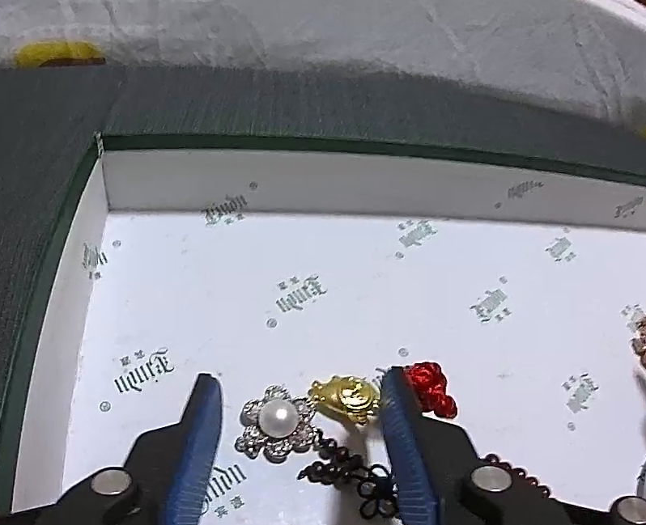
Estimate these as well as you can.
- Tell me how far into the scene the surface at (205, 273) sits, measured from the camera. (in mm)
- 168 millimetres from the camera.
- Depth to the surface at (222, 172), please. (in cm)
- 17.9 centimetres or so.
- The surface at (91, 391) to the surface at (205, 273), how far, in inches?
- The distance is about 2.3 inches.
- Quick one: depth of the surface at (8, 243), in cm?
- I'd estimate 17.3 centimetres.
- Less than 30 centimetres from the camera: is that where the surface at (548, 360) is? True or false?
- True
